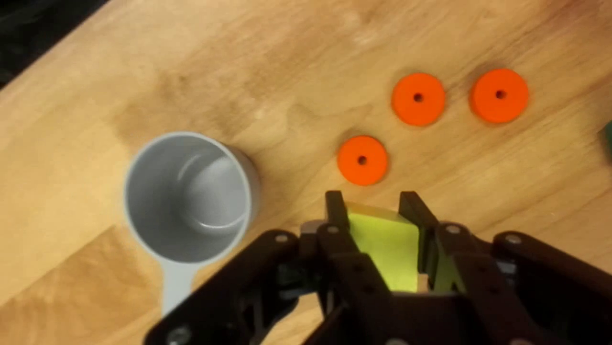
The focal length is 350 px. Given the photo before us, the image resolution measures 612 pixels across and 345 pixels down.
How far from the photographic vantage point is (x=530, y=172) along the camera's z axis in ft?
0.837

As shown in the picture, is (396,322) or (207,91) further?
(207,91)

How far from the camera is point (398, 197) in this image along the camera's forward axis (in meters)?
0.267

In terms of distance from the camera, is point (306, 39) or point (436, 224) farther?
point (306, 39)

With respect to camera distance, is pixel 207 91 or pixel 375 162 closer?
pixel 375 162

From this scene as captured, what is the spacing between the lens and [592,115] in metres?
0.248

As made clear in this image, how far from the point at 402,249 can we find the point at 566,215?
0.601 feet

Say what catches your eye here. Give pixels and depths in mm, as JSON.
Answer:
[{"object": "yellow block", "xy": [388, 248], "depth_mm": 147}, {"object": "pot", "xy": [158, 201], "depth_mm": 258}]

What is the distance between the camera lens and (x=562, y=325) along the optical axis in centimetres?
10.2

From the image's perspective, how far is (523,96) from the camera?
0.243 metres

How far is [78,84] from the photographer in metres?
0.292

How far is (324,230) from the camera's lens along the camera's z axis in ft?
0.415

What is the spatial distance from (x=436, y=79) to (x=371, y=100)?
0.155 feet

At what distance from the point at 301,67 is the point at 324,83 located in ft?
0.072

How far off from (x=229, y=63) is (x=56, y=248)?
0.220 metres

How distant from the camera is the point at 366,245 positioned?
0.485ft

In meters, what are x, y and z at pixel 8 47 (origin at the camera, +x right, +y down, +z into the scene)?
(-0.918, -0.390, 1.078)

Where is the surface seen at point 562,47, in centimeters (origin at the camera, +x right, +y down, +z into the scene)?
(17.9, -8.9, 24.7)
